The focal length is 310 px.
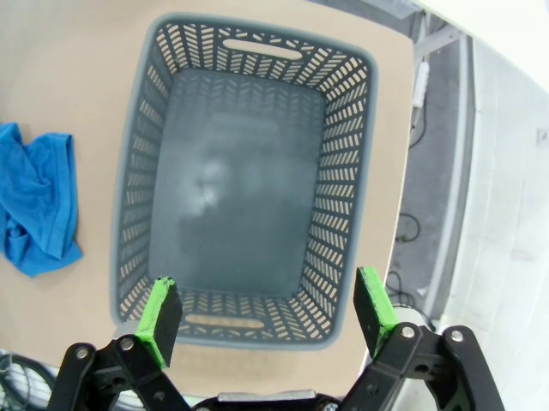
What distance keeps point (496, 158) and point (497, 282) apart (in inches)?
26.12

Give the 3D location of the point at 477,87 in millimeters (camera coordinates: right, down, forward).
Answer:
(1219, -754, 1524)

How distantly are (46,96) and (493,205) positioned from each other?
1.837m

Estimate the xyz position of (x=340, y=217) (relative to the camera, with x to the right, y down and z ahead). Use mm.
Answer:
(69, 8, 339)

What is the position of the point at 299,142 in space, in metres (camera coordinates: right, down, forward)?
(0.030, -0.094, 0.422)

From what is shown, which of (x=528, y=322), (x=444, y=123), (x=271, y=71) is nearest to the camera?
(x=271, y=71)

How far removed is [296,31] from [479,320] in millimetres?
1714

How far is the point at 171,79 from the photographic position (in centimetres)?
36.7

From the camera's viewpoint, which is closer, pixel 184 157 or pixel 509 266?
pixel 184 157

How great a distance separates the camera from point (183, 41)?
0.301m

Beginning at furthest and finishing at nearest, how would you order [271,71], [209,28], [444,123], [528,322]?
[444,123] → [528,322] → [271,71] → [209,28]

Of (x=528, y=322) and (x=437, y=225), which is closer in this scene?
(x=528, y=322)

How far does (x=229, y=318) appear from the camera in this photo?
0.343 metres

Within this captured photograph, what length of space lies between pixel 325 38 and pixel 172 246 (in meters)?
0.312

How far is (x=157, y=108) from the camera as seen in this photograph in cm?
33.1

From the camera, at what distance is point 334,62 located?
0.321 meters

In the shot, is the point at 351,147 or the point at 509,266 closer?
the point at 351,147

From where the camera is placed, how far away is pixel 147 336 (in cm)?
9.7

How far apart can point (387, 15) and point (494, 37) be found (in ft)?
3.401

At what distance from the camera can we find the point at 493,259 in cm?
135.5

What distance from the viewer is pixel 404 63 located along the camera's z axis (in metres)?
0.451

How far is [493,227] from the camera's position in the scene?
1385 mm

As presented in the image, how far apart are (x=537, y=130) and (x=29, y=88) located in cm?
181.8
